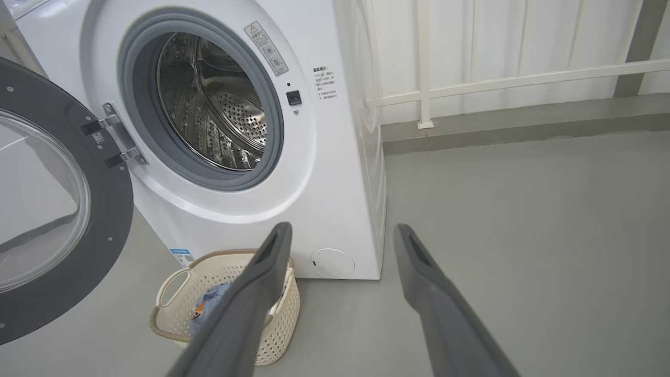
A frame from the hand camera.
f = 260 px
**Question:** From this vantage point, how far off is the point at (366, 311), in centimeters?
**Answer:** 57.1cm.

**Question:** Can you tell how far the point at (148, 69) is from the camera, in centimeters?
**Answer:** 49.5cm.

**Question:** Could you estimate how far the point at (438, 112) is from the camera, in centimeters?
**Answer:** 128.7cm.

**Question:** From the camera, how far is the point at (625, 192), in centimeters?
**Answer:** 68.8cm.

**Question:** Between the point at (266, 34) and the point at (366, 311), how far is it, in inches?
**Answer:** 22.0in.

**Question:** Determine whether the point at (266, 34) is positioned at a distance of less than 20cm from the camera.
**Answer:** No.

